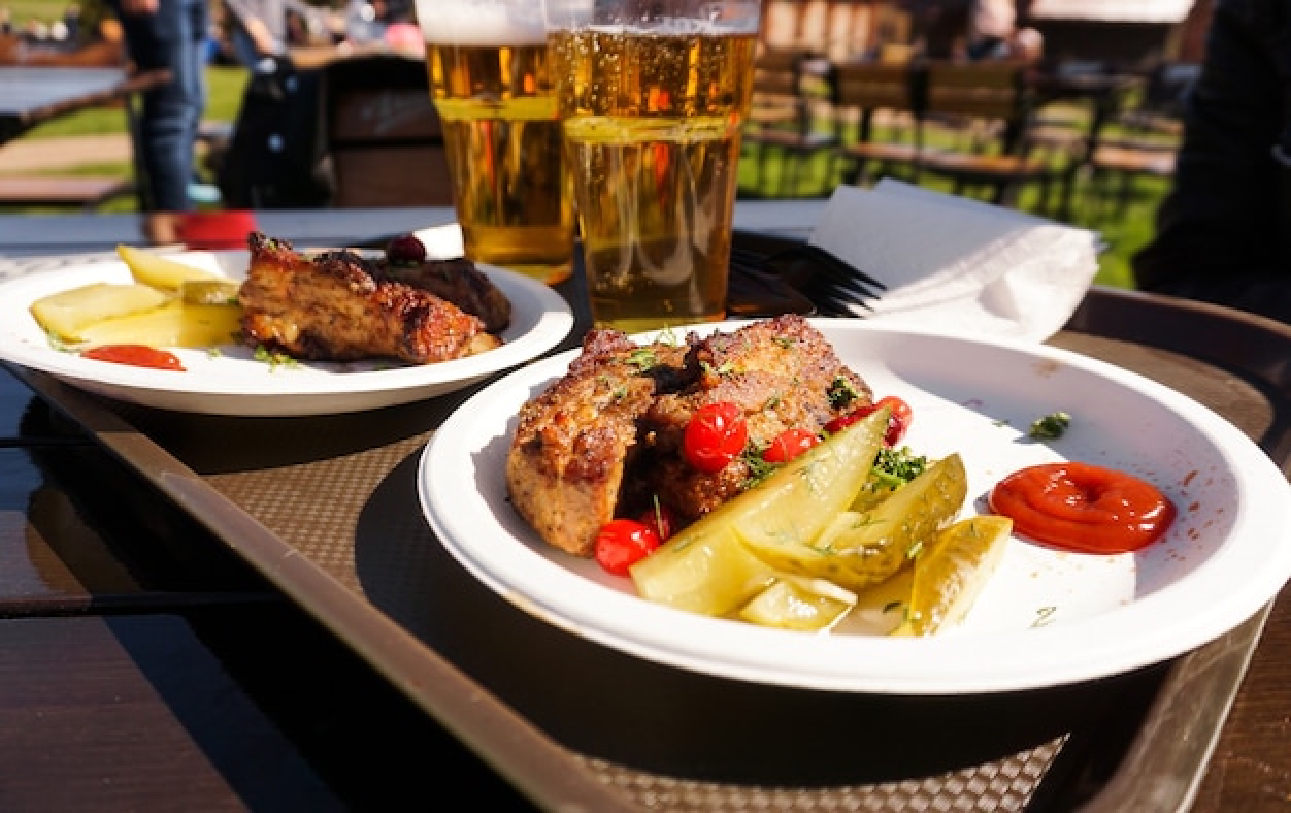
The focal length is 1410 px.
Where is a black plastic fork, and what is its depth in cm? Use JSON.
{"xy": [795, 279], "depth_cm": 55.1}
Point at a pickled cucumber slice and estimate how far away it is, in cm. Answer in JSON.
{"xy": [764, 510], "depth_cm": 33.2}
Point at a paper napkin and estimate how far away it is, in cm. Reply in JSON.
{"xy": [960, 261], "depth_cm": 53.9}
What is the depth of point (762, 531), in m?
0.328
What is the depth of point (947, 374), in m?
0.442
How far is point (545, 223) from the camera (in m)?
0.584
